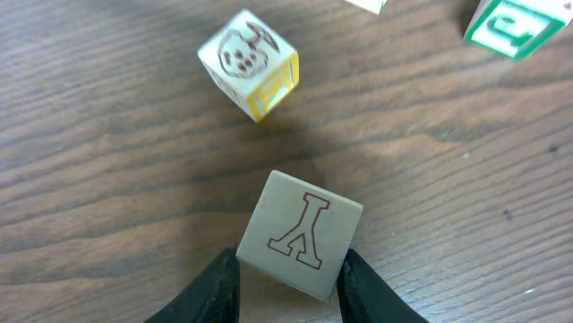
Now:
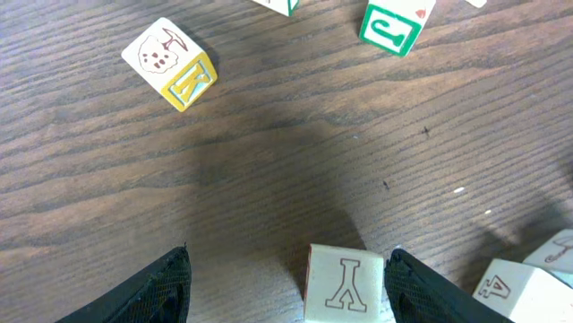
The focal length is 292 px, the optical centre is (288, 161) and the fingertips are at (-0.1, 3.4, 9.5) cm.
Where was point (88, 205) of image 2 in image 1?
[149, 231]
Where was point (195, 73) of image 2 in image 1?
[281, 76]
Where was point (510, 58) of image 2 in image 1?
out of view
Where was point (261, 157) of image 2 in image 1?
[354, 178]
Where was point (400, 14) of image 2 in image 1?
[537, 9]
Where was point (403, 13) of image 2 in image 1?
[541, 8]
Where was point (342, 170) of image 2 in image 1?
[452, 194]
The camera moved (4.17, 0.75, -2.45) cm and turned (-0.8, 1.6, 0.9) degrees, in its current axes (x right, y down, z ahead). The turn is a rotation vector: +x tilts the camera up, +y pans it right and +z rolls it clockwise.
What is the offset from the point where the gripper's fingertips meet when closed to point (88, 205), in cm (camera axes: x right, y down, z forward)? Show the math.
In image 1: (149, 231)
Lens distortion: small
Corrected for the turn = (149, 231) rotated by (0.8, -1.6, -0.9) degrees = (140, 230)
Shift in x = 140 - 88 = 52 px
Pixels from centre = 140 - 288 = -148 px
Depth = (focal length * move right - pixels from centre * move ahead) / shift = (292 * 4.17 - (-148) * (-2.45)) / 52 = (1217.64 - 362.6) / 52 = 855.04 / 52 = 16.4 cm
Right of the camera ≈ -11.4 cm
Down from the camera ≈ 2.5 cm
From the fingertips = (right, down, depth) - fingertips = (-11.4, 2.5, 16.4) - (-0.1, 3.4, 9.5) = (-11.3, -0.9, 6.9) cm
Between the fingers? no
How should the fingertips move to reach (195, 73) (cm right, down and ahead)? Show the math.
In image 1: (281, 76)
Lens distortion: small
Corrected for the turn = (281, 76) rotated by (0.8, -1.6, -0.9) degrees = (271, 72)
Shift in x = 271 - 195 = 76 px
Pixels from centre = 271 - 288 = -17 px
Depth = (focal length * move right - pixels from centre * move ahead) / shift = (292 * 4.17 - (-17) * (-2.45)) / 76 = (1217.64 - 41.65) / 76 = 1175.99 / 76 = 15.5 cm
Right of the camera = (x - centre x) * depth / focal length = (195 - 288) * 15.5 / 292 = -4.9 cm
Down from the camera = (y - centre y) * depth / focal length = (73 - 161) * 15.5 / 292 = -4.7 cm
From the fingertips = (right, down, depth) - fingertips = (-4.9, -4.7, 15.5) - (-0.1, 3.4, 9.5) = (-4.8, -8.1, 6.0) cm
Between the fingers? no
